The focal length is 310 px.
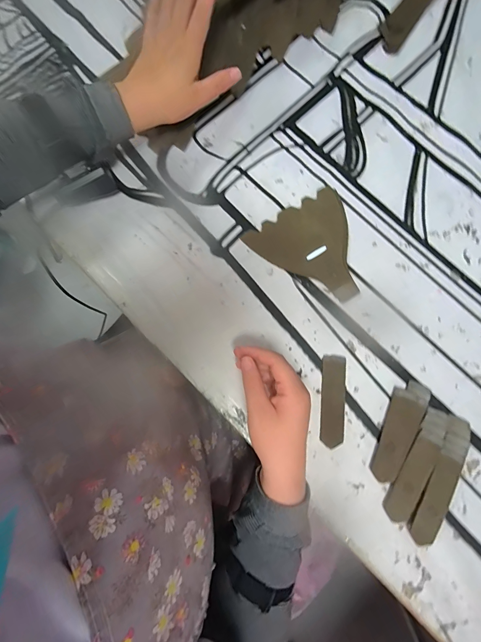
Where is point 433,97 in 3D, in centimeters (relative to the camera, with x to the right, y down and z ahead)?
(27.8, -32.2, 45.2)

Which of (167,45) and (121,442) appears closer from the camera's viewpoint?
(121,442)

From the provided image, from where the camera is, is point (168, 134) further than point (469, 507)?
Yes

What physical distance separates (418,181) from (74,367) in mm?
477

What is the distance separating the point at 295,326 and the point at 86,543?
0.945ft

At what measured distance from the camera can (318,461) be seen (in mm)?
361

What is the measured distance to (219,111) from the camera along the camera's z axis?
1.503ft

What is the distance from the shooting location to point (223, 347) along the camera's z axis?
386 millimetres

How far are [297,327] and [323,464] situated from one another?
0.162 m

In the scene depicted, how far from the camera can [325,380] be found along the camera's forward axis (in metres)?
0.381

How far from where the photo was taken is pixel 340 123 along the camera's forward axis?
1.471 ft

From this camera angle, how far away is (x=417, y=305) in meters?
0.397

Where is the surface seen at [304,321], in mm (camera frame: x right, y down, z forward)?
(81, 1, 393)

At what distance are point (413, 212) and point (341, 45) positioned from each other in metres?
0.293

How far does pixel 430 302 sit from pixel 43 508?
441mm

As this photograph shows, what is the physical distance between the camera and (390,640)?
974 mm

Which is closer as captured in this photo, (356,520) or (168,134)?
(356,520)

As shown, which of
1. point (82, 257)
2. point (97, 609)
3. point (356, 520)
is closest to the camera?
point (97, 609)

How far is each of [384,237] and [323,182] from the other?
111mm

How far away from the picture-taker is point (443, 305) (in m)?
0.398

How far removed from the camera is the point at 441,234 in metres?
0.416

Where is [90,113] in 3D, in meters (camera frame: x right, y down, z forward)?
(-0.168, -0.231, 0.349)

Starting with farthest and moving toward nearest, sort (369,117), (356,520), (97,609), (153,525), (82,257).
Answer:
(369,117), (82,257), (356,520), (153,525), (97,609)
